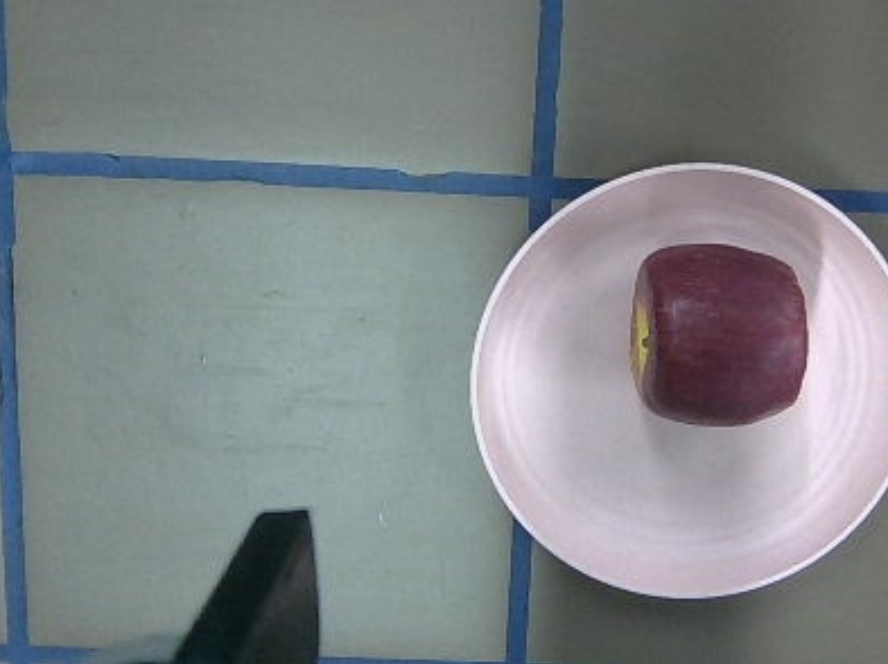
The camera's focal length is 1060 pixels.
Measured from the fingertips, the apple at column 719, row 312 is 25 centimetres away.
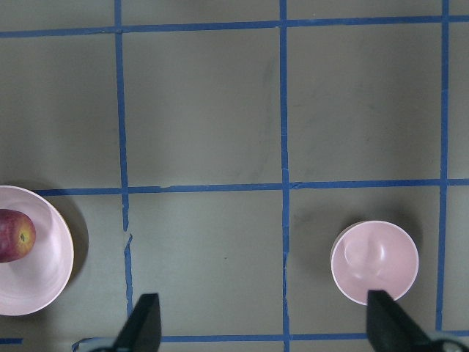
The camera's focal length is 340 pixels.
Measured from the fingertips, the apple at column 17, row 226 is 43 centimetres away.
